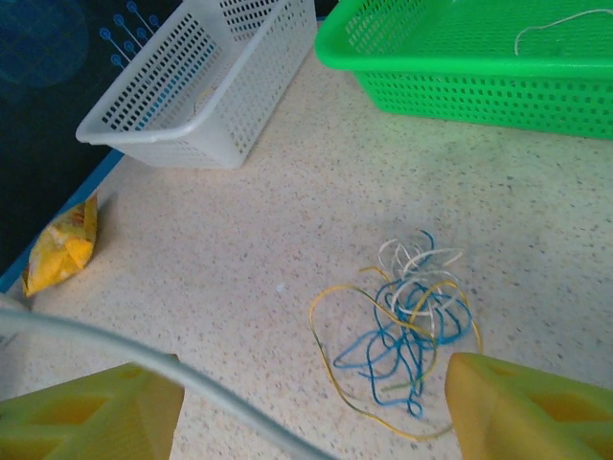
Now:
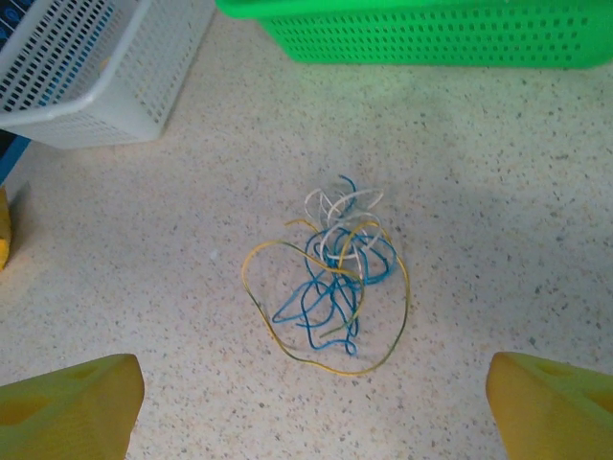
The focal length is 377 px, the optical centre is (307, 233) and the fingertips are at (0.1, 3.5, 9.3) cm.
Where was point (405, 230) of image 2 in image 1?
[481, 293]
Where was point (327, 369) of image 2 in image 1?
[385, 425]
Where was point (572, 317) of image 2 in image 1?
out of view
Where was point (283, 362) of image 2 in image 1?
[339, 409]
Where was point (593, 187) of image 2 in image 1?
out of view
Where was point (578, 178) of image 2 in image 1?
out of view
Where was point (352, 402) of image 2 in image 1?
out of view
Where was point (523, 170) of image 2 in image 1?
out of view
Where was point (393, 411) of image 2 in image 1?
out of view
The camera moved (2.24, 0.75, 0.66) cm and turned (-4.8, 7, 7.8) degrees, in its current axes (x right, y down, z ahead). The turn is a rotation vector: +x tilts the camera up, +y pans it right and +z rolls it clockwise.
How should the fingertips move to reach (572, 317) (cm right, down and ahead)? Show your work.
In image 1: out of view, so can't triangulate
Depth: about 21.5 cm
Right of the camera: about 15.3 cm
Down from the camera: about 4.9 cm
Offset = (right, down, depth) - fingertips = (15.3, 4.9, 21.5) - (0.1, 3.5, 9.3) = (15.2, 1.4, 12.2) cm
Would the fingertips close on that exact spot? no
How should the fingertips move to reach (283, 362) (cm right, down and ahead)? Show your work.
In image 1: (339, 409)
Lens distortion: small
Corrected for the turn = (339, 409) rotated by (4.8, -7, -7.8) degrees = (313, 368)
Shift in x = 313 - 283 = 30 px
Pixels from centre = 313 - 307 = 6 px
Depth = (focal length * move right - pixels from centre * move ahead) / shift = (377 * 2.24 - 6 * 0.66) / 30 = (844.48 - 3.96) / 30 = 840.52 / 30 = 28.0 cm
Right of the camera = (x - centre x) * depth / focal length = (283 - 307) * 28.0 / 377 = -1.8 cm
Down from the camera = (y - centre y) * depth / focal length = (362 - 233) * 28.0 / 377 = 9.6 cm
Offset = (right, down, depth) - fingertips = (-1.8, 9.6, 28.0) - (0.1, 3.5, 9.3) = (-1.9, 6.1, 18.7) cm
Would the fingertips close on that exact spot? no
